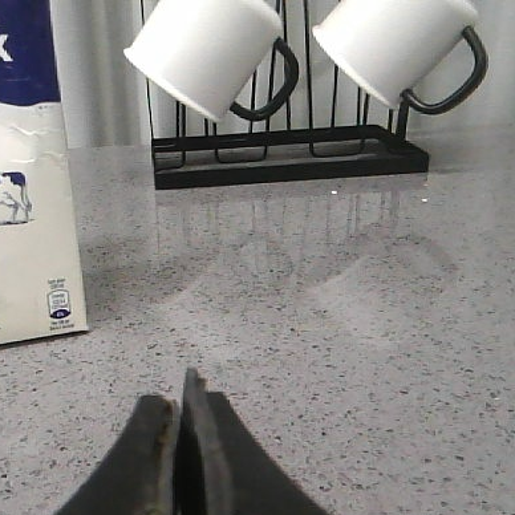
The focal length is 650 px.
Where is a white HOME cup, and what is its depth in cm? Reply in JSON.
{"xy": [386, 43], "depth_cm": 47.0}
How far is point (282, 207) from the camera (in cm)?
48.4
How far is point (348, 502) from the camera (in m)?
0.21
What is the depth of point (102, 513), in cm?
7.1
